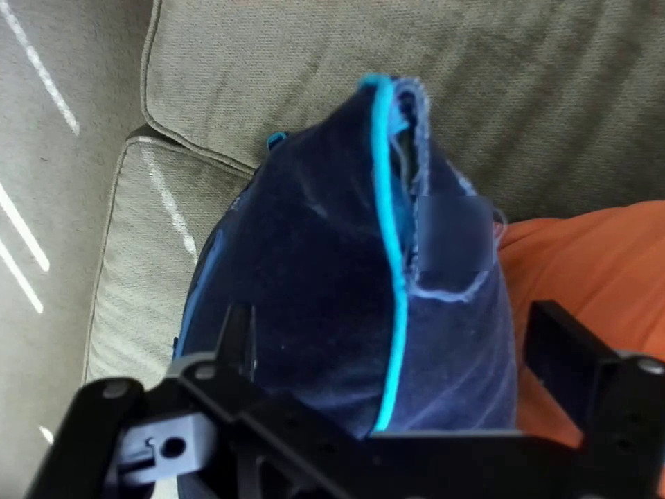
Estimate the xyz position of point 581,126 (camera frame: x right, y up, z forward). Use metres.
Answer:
(0.207, 0.103, 0.441)

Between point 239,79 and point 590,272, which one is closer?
point 590,272

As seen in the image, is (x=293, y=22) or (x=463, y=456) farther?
(x=293, y=22)

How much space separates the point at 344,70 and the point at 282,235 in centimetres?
34.2

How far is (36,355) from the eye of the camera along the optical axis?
130.5 centimetres

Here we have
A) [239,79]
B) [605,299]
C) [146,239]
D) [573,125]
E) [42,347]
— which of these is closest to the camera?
[605,299]

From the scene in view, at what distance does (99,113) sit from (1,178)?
13.08 inches

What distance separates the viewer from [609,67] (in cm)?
42.4

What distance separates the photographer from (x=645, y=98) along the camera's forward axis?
16.79 inches

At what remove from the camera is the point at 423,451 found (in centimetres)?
9.1

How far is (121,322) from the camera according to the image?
630mm

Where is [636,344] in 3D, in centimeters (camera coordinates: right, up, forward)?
(14.5, -4.6, 25.5)

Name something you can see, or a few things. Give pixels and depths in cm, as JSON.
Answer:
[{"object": "black pillow", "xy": [308, 278], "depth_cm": 15.8}, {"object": "orange cushion", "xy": [634, 269], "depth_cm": 28.2}]

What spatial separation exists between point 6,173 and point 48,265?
233mm

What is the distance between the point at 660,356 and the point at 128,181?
531mm

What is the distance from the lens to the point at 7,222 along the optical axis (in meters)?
1.19

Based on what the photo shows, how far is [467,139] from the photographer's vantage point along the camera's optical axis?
459 mm

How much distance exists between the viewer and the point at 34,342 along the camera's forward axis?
50.89 inches
